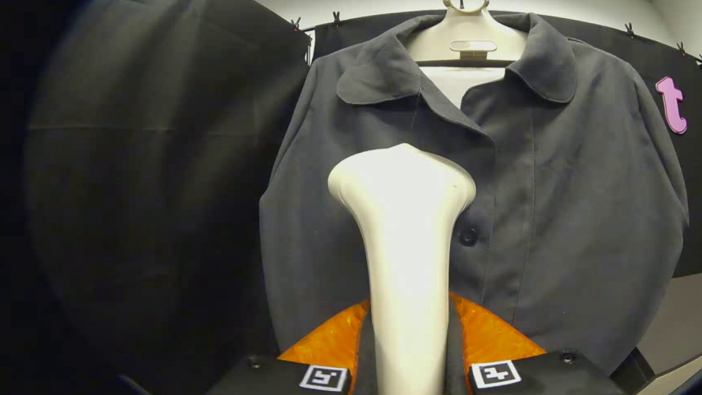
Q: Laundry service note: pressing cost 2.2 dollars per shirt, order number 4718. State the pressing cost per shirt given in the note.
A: 2.2 dollars
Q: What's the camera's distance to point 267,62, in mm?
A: 924 mm
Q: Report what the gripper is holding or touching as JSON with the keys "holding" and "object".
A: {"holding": true, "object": "white handheld device with a wide head and a narrower handle, likely a garment steamer"}
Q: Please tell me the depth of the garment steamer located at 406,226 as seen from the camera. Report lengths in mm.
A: 125 mm
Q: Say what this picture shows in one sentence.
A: A gripper with orange fingers holds a white, wide-headed handheld device in front of a dark grey collared shirt on a hanger.
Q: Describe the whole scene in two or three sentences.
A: A dark grey collared shirt hangs from a white hanger in front of a black fabric backdrop held up with small clips. In the foreground, a gripper with orange fingers and black-and-white square markers holds a white device with a wide head. A pink letter "t" is on the backdrop at the right.
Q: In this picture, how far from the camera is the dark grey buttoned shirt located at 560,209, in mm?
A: 180 mm
